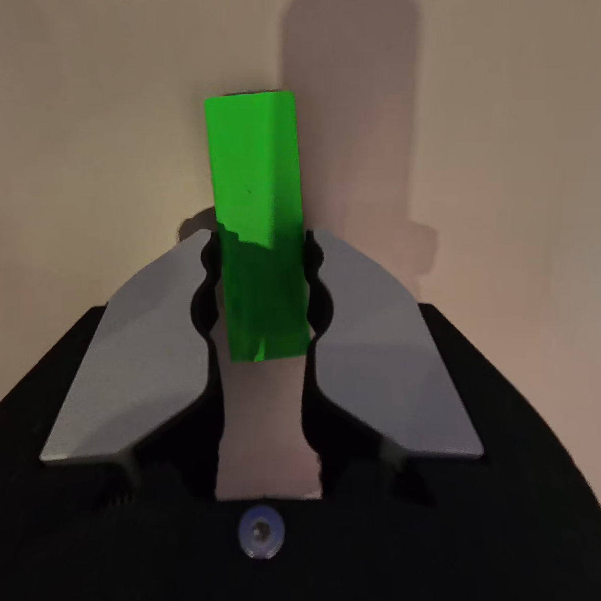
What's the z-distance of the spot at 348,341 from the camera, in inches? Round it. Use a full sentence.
From the lens, the spot at 348,341 is about 3 in away.
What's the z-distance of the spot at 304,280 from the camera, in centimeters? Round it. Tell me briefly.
The spot at 304,280 sits 14 cm from the camera.
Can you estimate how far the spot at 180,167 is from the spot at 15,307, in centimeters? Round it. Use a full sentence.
The actual distance between the spot at 15,307 and the spot at 180,167 is close to 9 cm.
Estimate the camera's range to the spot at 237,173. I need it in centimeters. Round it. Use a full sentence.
Looking through the camera, the spot at 237,173 is about 12 cm away.
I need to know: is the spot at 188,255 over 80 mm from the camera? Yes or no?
Yes.
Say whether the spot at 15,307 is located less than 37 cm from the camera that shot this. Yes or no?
Yes.
